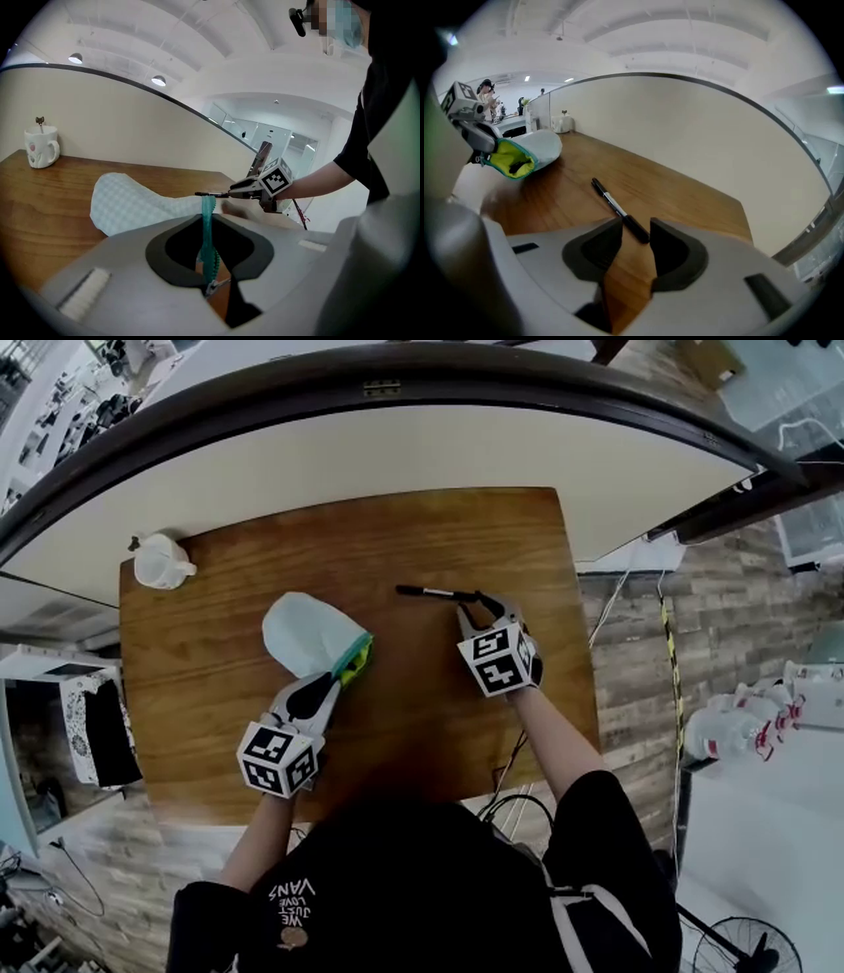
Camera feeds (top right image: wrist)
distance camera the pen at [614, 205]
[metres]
0.149 metres
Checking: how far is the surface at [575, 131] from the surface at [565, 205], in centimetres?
48.9 centimetres
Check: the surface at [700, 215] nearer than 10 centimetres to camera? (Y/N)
N
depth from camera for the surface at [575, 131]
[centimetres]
48.1 centimetres
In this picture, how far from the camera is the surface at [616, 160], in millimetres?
286 millimetres
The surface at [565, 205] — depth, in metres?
0.134 metres
